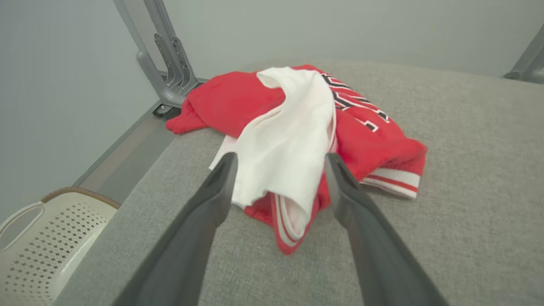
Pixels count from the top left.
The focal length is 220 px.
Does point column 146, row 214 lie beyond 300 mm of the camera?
no
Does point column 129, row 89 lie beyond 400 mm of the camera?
yes
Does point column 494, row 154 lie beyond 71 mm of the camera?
yes
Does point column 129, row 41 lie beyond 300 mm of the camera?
yes
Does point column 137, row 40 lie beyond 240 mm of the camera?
yes
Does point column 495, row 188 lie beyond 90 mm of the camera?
yes
